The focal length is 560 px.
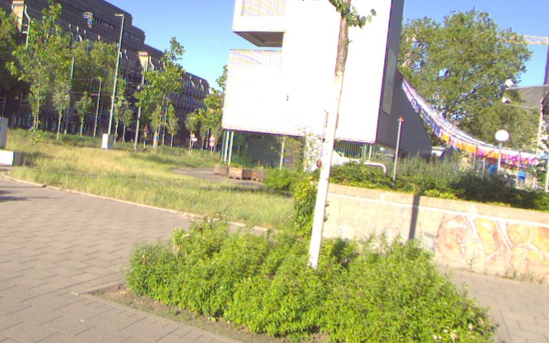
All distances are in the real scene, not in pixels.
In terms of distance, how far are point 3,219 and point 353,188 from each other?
208 inches

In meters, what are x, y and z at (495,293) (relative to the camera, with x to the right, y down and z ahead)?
(2.54, 1.38, 7.30)

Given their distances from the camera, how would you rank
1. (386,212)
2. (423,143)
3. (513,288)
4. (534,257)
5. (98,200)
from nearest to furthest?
(513,288) < (534,257) < (386,212) < (98,200) < (423,143)

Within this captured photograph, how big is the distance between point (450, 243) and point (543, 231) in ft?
3.73

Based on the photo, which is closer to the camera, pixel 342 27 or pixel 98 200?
pixel 342 27

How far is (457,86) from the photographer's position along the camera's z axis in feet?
226

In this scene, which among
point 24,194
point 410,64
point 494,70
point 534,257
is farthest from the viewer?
point 410,64

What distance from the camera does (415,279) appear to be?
4.71 metres

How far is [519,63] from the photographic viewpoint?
72.6 m

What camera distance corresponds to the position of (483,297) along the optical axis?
23.0 ft

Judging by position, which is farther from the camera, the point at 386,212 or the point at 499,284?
the point at 386,212

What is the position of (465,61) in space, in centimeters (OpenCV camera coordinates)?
(2342, -1347, 7602)

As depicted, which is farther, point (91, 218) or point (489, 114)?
point (489, 114)

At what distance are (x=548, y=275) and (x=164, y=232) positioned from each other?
519 centimetres

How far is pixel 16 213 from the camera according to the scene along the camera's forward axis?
7.73 metres

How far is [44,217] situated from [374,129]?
2681cm

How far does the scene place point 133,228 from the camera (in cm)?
792

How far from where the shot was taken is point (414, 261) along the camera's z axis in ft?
19.5

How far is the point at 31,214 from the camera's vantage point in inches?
306

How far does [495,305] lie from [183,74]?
33.1m

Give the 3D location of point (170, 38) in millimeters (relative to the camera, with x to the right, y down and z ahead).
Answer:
(-7055, -8653, 36989)

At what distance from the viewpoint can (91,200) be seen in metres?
10.1

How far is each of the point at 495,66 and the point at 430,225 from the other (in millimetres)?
63516
